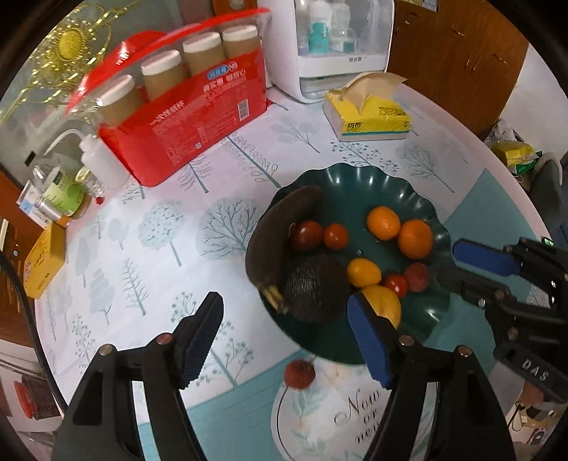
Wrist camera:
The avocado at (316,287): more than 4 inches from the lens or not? Yes
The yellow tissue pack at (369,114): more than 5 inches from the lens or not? Yes
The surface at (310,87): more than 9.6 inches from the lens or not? Yes
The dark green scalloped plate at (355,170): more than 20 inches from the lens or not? No
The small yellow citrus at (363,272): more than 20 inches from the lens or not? No
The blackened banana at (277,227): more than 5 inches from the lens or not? Yes
